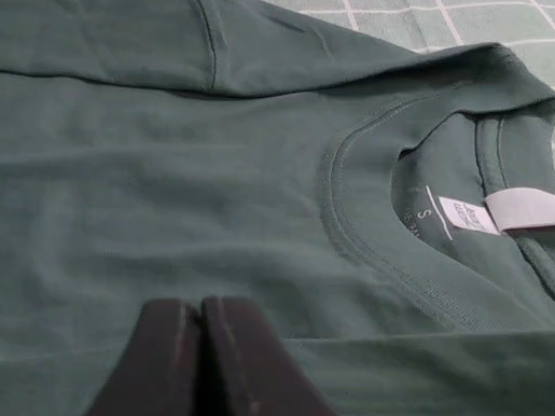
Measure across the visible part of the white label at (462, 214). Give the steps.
Real size ≈ 1.9 cm
Edges: (443, 210), (494, 222)
Size in the image = √((494 - 443)² + (222 - 210)²) = 52 px
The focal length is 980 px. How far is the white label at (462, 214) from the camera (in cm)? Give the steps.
Distance = focal length · real size / size in the image = 980 · 1.9 / 52 = 35.8 cm
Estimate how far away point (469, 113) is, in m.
0.423
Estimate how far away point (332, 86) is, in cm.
44.1
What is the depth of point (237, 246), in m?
0.350
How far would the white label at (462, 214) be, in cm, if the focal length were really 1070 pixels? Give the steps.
Distance = focal length · real size / size in the image = 1070 · 1.9 / 52 = 39.1 cm
